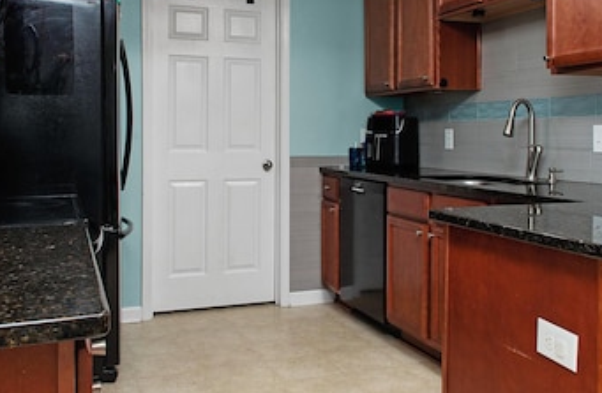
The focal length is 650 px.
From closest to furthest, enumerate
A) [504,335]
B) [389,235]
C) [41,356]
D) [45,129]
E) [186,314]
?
[41,356]
[504,335]
[45,129]
[389,235]
[186,314]

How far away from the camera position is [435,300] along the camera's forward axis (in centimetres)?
316

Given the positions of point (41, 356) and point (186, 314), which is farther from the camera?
point (186, 314)

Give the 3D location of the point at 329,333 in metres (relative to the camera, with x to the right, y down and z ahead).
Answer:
(0.16, 0.78, 3.81)

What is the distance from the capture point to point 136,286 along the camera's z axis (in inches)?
162

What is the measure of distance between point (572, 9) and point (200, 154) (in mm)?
2451

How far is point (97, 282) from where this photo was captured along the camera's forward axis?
3.53 feet

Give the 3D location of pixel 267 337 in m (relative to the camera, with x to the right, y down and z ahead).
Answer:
(-0.19, 0.79, 3.76)

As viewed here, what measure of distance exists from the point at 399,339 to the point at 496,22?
187 centimetres

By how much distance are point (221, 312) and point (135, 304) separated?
21.5 inches

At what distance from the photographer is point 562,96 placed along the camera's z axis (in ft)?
10.4

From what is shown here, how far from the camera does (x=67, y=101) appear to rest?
281cm

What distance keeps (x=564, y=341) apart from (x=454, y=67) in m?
2.51

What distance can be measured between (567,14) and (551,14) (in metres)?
0.09

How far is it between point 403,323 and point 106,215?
1.60m

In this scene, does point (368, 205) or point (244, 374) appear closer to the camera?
point (244, 374)

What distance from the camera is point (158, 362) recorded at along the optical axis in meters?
3.37

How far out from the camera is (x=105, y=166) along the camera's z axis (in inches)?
112

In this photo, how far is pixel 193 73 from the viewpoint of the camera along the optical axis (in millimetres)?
4160

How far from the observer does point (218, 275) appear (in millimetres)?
4347

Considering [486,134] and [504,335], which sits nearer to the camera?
[504,335]

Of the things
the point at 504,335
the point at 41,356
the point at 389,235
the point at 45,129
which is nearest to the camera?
the point at 41,356

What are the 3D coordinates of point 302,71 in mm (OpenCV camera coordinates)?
(13, -847, 4358)
